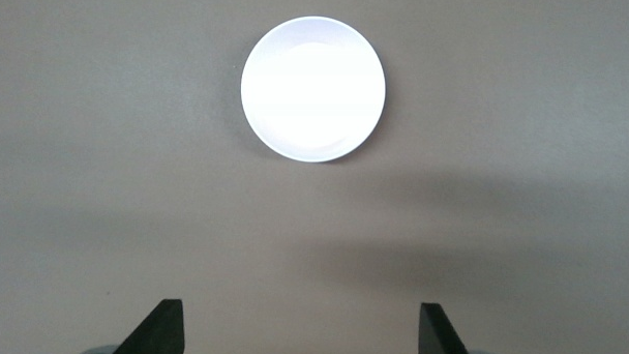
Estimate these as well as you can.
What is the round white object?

A white plate or shallow dish

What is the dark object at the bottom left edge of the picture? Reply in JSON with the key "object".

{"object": "gripper finger"}

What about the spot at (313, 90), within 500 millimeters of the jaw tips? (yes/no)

yes

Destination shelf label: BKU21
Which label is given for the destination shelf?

The destination shelf label is BKU21.

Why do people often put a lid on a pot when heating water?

A lid keeps the heat in, so the water boils sooner.

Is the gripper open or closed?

The gripper is open, with a wide gap between its two fingers.

